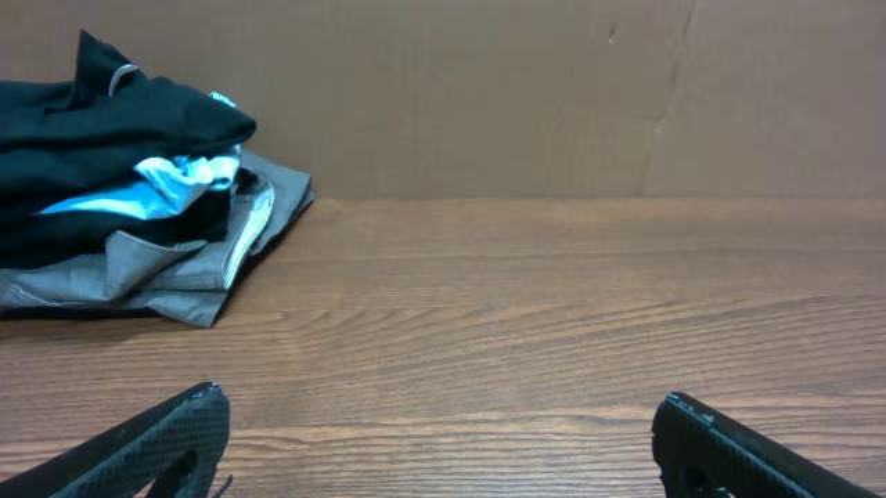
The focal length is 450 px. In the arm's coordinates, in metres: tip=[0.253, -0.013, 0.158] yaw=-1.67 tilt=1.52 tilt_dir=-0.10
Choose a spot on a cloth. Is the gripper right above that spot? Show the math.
Cloth: pixel (152, 198)
Spot straight below the gripper: below the picture
Gap right in the picture ≈ -0.213 m
Gap up in the picture ≈ 0.239 m
Picture right, in the arm's axes = (cos(yaw), sin(yaw)) = (cos(-1.67), sin(-1.67)) = (-0.099, -0.995)
Picture up, in the arm's axes = (-sin(yaw), cos(yaw)) = (0.995, -0.099)
Move = gap right * picture right + gap up * picture up = -0.213 * (-0.099, -0.995) + 0.239 * (0.995, -0.099) = (0.259, 0.188) m
Goal = tip + move = (0.253, -0.013) + (0.259, 0.188) = (0.512, 0.175) m
Distance to move = sqrt(0.259^2 + 0.188^2) = 0.320 m
Lined up (within 0.02 m)? 0.320 >= 0.02, so no
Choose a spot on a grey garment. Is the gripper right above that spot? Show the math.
Grey garment: pixel (173, 281)
Spot straight below the gripper: below the picture
Gap right in the picture ≈ -0.206 m
Gap up in the picture ≈ 0.227 m
Picture right, in the arm's axes = (cos(yaw), sin(yaw)) = (cos(-1.67), sin(-1.67)) = (-0.099, -0.995)
Picture up, in the arm's axes = (-sin(yaw), cos(yaw)) = (0.995, -0.099)
Move = gap right * picture right + gap up * picture up = -0.206 * (-0.099, -0.995) + 0.227 * (0.995, -0.099) = (0.246, 0.182) m
Goal = tip + move = (0.253, -0.013) + (0.246, 0.182) = (0.499, 0.169) m
Distance to move = sqrt(0.246^2 + 0.182^2) = 0.306 m
Lined up (within 0.02 m)? 0.306 >= 0.02, so no
